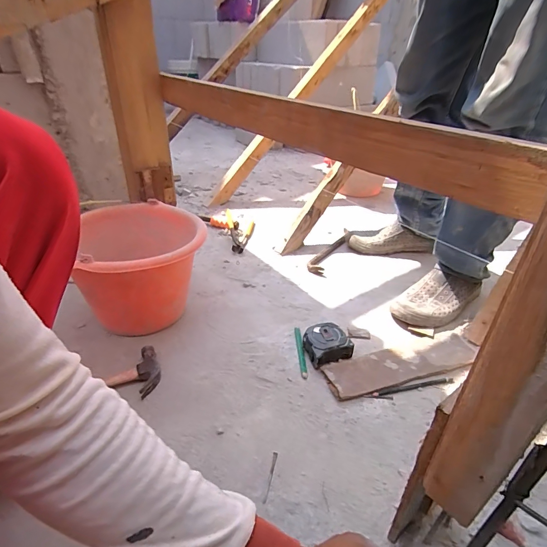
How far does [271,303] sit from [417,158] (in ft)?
1.765

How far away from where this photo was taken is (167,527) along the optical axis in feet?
0.929

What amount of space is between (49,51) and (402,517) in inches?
46.05

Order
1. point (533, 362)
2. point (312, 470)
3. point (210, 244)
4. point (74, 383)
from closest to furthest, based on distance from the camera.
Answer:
point (533, 362), point (74, 383), point (312, 470), point (210, 244)

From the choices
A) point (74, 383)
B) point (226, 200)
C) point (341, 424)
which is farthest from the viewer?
point (226, 200)

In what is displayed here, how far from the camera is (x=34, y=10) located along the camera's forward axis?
588 mm

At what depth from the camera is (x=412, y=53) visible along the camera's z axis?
0.713 metres

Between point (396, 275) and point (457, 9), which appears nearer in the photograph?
point (457, 9)

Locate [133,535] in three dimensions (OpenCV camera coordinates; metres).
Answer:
(-0.107, 0.201, 0.278)

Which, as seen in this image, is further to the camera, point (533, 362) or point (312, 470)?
point (312, 470)

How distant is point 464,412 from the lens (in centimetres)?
29.0

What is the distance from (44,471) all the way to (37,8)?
0.694m

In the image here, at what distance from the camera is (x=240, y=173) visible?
51.50 inches

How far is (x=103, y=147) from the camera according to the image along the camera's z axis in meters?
1.021

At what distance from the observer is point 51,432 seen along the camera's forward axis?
26.9 cm

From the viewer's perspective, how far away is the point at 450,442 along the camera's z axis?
31.1 cm

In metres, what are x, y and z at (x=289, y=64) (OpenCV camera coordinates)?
(0.079, -1.050, 1.820)

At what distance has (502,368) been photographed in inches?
9.92

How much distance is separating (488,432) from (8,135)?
445 mm

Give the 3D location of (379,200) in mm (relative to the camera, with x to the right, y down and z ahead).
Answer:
(395, -273, 1353)

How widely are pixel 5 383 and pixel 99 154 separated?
3.064 feet

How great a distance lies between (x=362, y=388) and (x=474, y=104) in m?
0.507

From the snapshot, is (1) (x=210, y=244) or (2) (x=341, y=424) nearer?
(2) (x=341, y=424)
